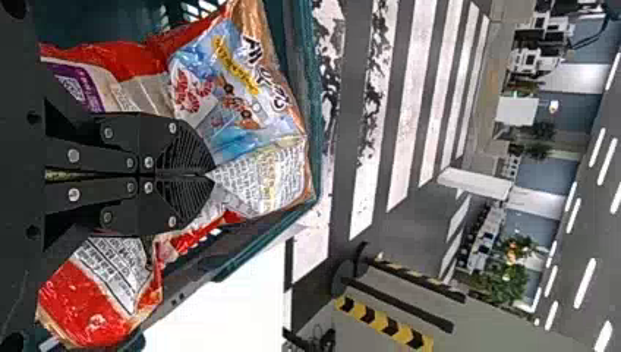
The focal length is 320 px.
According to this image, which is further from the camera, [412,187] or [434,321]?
[412,187]

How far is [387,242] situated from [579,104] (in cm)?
1195.1

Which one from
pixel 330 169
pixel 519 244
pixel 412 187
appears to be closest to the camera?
pixel 330 169

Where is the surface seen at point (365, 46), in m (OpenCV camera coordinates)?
(0.362, -0.849, 2.094)

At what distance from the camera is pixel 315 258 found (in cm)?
220.9

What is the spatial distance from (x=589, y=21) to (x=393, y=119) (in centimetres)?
1182.2

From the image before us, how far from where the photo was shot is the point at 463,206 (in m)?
7.313

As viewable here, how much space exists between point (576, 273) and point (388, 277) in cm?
748.4

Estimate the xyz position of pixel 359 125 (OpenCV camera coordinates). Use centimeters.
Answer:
(34.9, -35.2, 227.3)

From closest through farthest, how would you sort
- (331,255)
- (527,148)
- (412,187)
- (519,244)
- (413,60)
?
(331,255), (413,60), (412,187), (519,244), (527,148)

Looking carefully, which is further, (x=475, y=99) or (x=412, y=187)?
(x=475, y=99)

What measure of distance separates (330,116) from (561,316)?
29.911ft

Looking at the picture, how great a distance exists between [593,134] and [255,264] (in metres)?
13.916

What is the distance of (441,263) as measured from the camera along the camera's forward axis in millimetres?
6645

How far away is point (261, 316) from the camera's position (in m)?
0.549

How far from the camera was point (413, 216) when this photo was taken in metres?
4.028

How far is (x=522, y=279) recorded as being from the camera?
8981 mm

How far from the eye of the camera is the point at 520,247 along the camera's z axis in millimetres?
9299

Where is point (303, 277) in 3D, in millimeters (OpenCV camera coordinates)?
(-46, 694, 2133)

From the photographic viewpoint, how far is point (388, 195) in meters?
3.092

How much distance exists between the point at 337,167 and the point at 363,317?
1219 millimetres

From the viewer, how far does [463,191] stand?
684.5cm
